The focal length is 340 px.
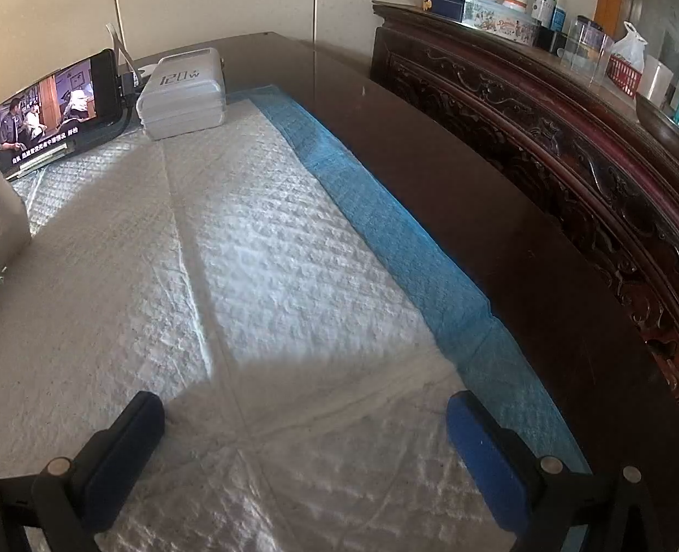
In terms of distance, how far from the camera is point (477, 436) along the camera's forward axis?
3.45 inches

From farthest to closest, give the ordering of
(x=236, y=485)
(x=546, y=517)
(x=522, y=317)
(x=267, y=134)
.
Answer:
(x=267, y=134), (x=522, y=317), (x=236, y=485), (x=546, y=517)

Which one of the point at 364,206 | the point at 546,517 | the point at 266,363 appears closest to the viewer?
the point at 546,517

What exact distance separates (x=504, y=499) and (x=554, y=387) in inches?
3.06

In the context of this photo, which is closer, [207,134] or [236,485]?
[236,485]

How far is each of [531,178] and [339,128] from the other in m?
0.35

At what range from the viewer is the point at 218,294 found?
5.42 inches

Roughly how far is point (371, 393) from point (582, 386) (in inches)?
4.14

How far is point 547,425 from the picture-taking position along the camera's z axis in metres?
0.11

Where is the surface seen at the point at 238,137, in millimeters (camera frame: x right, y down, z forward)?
(-72, -102, 224)

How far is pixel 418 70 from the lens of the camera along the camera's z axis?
568 millimetres

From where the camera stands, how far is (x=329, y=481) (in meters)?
0.09

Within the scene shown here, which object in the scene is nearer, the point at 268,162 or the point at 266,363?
the point at 266,363

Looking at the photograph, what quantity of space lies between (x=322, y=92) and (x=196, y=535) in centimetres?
34.0

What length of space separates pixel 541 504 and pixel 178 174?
0.24 metres

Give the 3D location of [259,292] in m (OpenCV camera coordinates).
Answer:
(-0.034, 0.007, 0.140)

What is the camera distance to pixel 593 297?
0.520 feet

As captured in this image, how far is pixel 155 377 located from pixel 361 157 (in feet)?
0.59

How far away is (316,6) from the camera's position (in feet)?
1.76

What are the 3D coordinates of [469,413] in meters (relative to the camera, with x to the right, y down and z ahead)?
(0.042, 0.042, 0.095)

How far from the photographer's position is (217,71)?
22.5cm

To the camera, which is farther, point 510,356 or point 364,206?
point 364,206

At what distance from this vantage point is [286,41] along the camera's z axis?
0.45 metres
